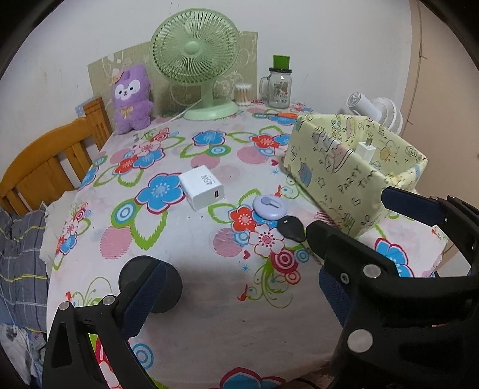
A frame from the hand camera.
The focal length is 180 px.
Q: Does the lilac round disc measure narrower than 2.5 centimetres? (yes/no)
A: No.
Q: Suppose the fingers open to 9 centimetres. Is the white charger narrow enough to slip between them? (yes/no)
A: Yes.
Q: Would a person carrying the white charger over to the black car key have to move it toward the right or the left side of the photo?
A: Right.
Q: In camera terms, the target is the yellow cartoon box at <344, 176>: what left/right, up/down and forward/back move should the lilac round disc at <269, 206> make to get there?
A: Right 7.4 centimetres / up 3.1 centimetres / back 5.6 centimetres.
